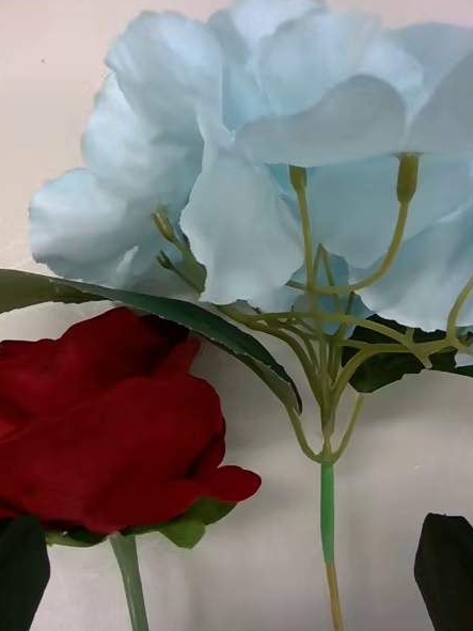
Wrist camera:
What's the distance from my viewpoint to the blue hydrangea located at [289, 151] (centimetres)? A rough figure will do.
7 cm
Compute the depth of the red rose located at [101, 432] in camera coordinates. Give it in centimetres. A rough figure will do.
10 cm
